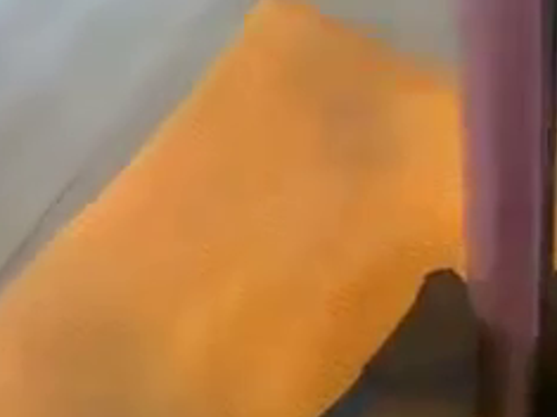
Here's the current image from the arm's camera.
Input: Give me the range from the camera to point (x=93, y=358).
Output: Approx. 0.211 m
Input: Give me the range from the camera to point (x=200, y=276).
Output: Approx. 0.215 m
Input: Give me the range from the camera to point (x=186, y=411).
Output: Approx. 0.194 m
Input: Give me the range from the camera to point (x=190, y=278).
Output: Approx. 0.215 m
